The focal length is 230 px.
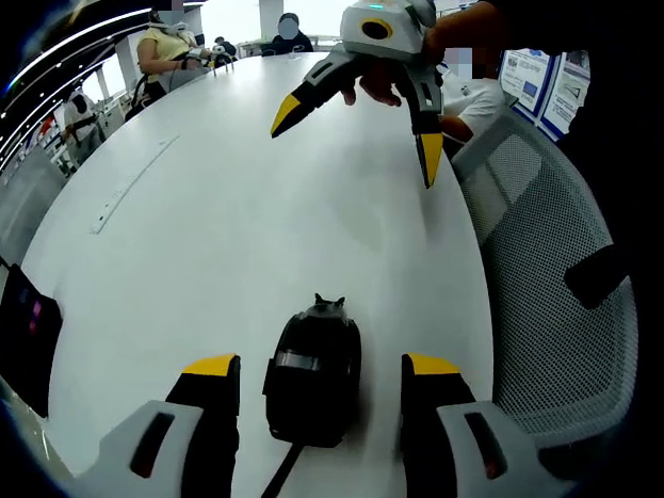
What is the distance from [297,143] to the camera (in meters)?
0.351

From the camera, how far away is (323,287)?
213 millimetres

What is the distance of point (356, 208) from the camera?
0.269 m

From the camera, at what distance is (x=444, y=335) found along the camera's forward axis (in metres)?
0.188

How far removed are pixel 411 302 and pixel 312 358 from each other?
14.5 centimetres

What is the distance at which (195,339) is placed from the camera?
0.176m

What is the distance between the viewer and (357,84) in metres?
0.574

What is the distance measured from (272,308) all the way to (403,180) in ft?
0.798

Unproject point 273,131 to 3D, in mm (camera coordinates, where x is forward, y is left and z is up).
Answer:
(207, 60, 123)

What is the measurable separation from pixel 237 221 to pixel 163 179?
21.1 cm

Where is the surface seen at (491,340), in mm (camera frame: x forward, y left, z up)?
(181, -172, -97)

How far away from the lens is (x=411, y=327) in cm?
19.3

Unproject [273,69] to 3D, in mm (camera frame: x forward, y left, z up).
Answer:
(767, 263, 827)

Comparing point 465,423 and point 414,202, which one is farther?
point 414,202

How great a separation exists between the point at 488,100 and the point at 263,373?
3.615 ft

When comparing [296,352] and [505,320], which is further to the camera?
[505,320]

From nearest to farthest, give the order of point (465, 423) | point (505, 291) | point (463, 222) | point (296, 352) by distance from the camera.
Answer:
point (465, 423) < point (296, 352) < point (505, 291) < point (463, 222)

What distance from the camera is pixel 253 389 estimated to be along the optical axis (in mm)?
157

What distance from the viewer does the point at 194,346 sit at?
172 millimetres

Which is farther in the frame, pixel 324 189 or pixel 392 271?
pixel 324 189

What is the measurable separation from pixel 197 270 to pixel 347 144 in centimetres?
29.8

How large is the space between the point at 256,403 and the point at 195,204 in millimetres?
261

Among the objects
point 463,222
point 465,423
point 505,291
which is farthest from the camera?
point 463,222
